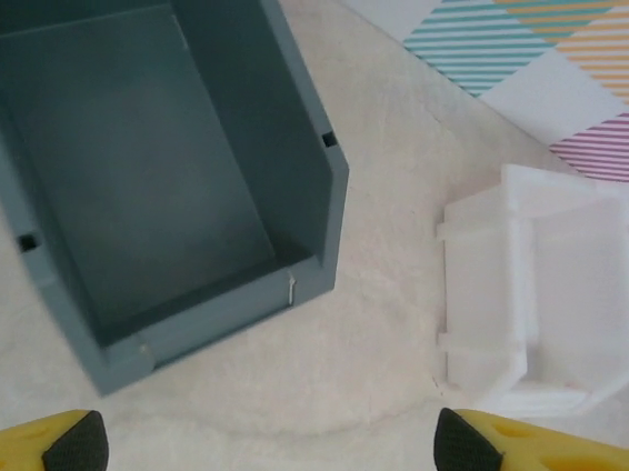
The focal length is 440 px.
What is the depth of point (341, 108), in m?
0.352
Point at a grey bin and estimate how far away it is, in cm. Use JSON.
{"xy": [153, 136], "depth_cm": 30.2}
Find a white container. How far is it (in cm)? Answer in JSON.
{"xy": [533, 341], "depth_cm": 38.1}
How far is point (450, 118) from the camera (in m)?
0.386
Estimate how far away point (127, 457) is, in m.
0.275
